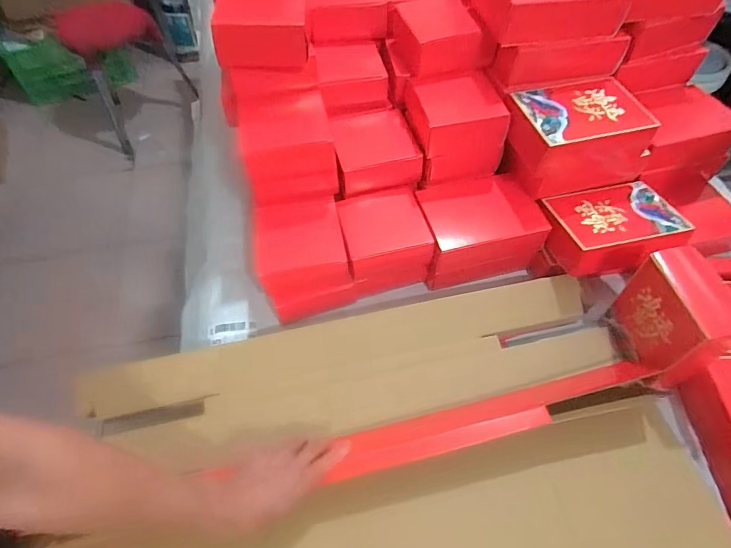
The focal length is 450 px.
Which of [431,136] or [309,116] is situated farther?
[309,116]

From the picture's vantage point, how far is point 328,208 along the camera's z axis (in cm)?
69.5

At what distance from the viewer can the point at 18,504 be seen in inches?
11.28

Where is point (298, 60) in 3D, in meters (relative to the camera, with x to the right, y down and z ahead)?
(-0.091, -0.290, 0.609)

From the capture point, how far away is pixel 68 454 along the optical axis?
0.309 m

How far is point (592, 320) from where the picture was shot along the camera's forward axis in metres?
0.709

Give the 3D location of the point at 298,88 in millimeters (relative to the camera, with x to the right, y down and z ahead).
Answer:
(-100, -276, 665)

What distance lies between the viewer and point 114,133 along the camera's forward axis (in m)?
2.118

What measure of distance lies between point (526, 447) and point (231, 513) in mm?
330

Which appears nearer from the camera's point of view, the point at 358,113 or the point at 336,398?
the point at 336,398

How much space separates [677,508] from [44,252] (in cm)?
201.3

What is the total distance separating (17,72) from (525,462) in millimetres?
2842

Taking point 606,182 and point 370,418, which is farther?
point 606,182

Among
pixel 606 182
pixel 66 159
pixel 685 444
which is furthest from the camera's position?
pixel 66 159

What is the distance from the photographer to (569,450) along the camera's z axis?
1.781 feet

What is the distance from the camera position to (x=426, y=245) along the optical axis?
65.1 cm

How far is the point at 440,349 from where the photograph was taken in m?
0.639

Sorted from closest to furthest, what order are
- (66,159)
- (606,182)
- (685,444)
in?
(685,444), (606,182), (66,159)

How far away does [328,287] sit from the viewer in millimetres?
663

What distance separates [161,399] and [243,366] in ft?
0.372

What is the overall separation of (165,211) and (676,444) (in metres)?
1.947

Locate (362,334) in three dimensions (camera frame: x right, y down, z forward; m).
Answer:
(-0.004, 0.088, 0.649)

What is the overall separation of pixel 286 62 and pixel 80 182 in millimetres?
1880
